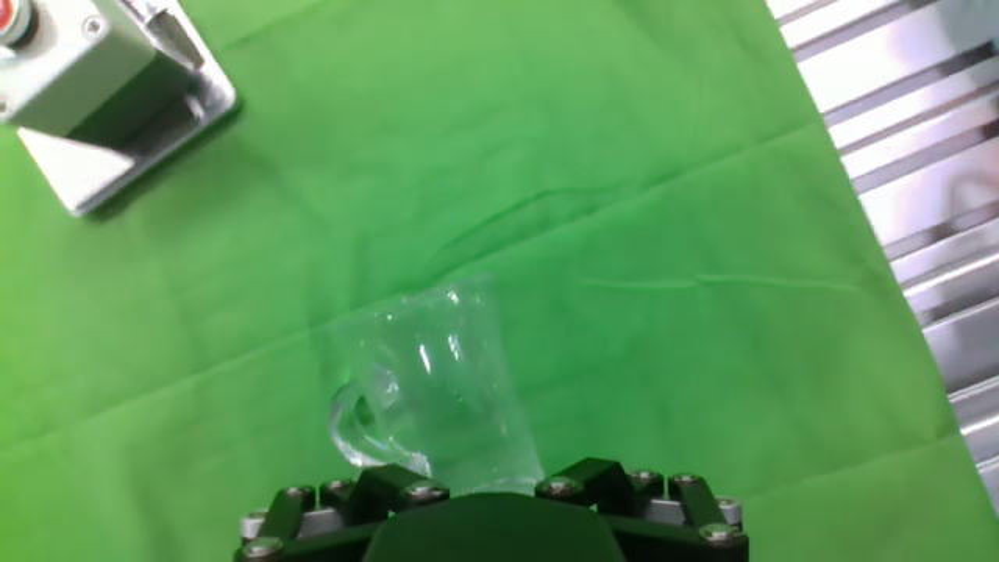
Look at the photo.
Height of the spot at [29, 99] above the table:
0.099 m
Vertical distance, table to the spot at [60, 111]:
0.079 m
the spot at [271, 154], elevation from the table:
0.000 m
